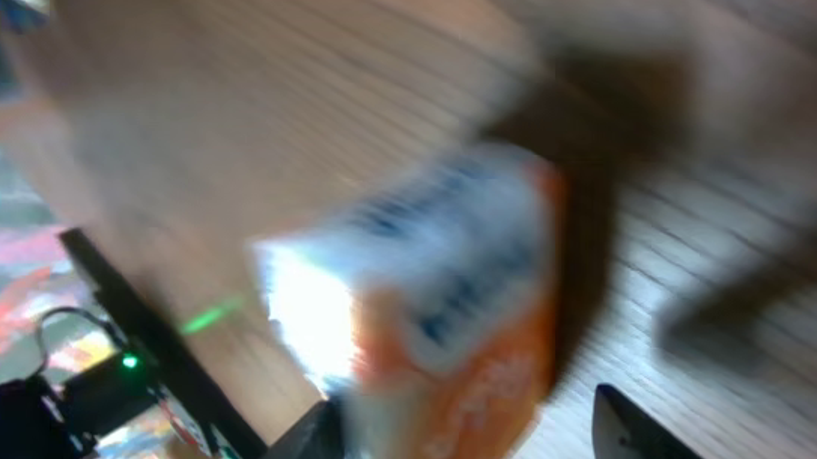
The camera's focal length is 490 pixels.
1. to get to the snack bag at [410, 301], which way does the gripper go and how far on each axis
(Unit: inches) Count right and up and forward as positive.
[-0.3, +1.3, -0.3]
